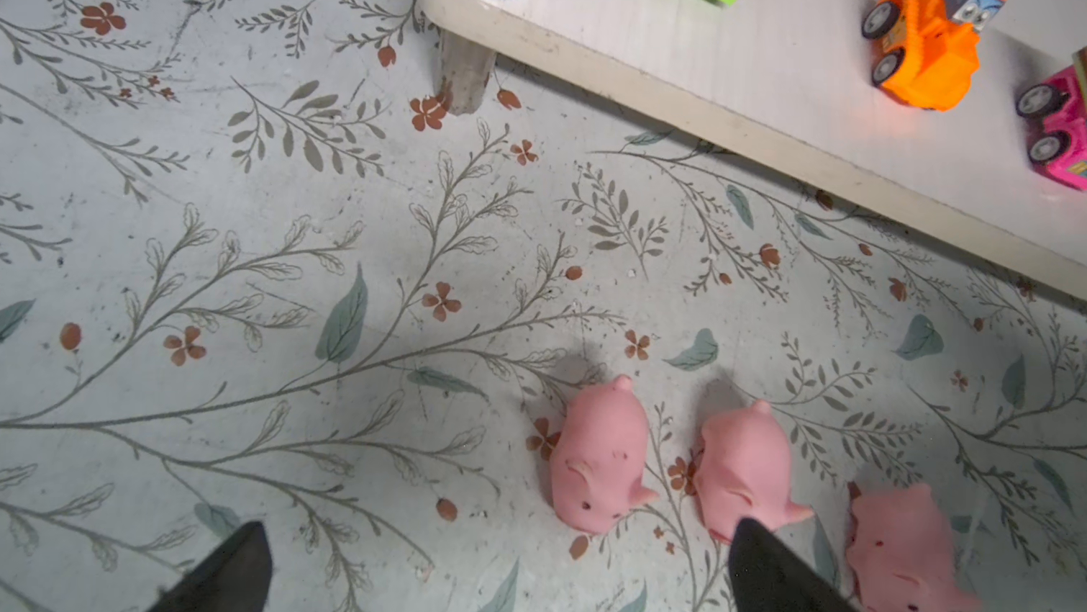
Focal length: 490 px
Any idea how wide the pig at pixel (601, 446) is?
Approx. 1.3 in.

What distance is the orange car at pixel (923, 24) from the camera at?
Approx. 7.0 in.

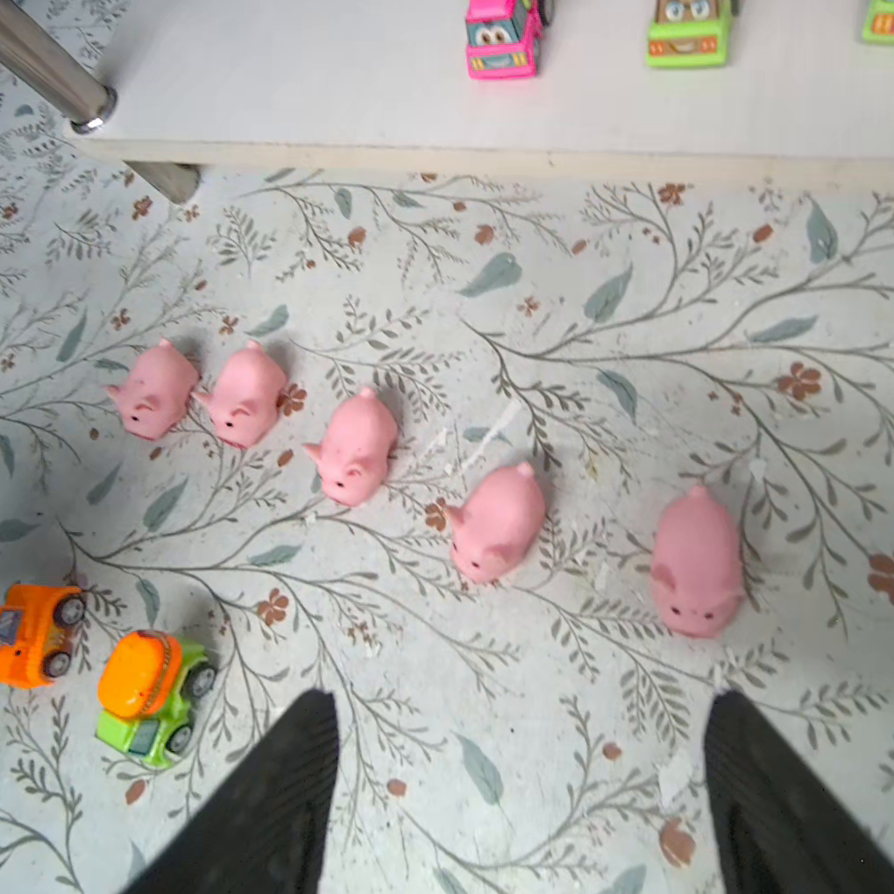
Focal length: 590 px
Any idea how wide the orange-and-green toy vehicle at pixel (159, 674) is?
Approx. 1.5 in.

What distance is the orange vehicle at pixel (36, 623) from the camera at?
Approx. 11.1 in.

